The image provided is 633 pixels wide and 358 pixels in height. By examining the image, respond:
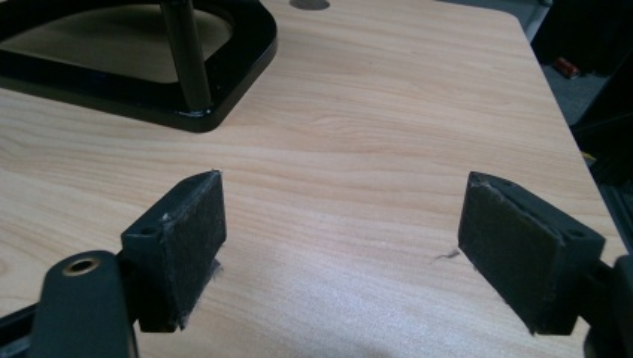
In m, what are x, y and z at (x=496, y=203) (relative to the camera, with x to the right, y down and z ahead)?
(0.046, 0.006, 0.082)

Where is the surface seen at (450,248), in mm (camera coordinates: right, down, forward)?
(66, 34, 159)

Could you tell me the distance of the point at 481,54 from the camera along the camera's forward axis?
317 mm

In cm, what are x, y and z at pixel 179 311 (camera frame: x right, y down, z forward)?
(-2.9, 2.9, 7.0)

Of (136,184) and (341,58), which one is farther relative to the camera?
(341,58)

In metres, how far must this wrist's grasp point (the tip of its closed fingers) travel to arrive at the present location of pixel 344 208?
0.061

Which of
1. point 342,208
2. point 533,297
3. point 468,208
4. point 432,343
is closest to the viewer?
point 533,297

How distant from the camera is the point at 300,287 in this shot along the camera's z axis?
141 mm

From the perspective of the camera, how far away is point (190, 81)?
0.188 meters

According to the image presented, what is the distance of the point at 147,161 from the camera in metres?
0.187

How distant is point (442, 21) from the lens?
0.374 meters

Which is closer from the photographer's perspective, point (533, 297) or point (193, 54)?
point (533, 297)

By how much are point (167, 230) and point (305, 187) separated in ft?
0.383

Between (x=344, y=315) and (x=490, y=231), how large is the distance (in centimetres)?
7.3

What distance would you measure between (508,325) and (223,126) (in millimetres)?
189

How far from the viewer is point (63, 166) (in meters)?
0.181

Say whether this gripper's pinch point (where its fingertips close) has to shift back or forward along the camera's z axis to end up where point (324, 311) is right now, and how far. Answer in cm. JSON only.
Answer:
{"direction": "forward", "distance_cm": 2.2}

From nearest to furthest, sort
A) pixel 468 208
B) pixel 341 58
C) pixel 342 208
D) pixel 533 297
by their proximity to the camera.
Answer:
1. pixel 533 297
2. pixel 468 208
3. pixel 342 208
4. pixel 341 58

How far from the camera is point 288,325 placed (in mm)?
129

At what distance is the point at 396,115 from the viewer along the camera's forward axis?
234 mm

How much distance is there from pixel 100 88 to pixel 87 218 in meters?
0.102

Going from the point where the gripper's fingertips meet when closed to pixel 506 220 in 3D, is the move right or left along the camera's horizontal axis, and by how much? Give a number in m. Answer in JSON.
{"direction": "right", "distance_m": 0.037}

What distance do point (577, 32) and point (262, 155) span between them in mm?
2008

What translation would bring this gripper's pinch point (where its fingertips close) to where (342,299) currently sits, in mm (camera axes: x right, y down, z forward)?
(3, 45, 26)

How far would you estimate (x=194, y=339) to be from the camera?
4.87 inches

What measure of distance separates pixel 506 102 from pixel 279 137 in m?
0.185

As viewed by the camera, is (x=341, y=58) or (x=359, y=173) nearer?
(x=359, y=173)
